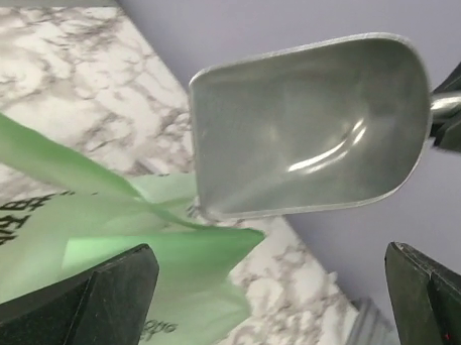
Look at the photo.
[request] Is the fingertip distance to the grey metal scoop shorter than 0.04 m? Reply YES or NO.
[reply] NO
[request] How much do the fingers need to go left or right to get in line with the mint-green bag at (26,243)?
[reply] left 0.141 m
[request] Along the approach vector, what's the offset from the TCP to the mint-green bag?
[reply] approx. 0.044 m
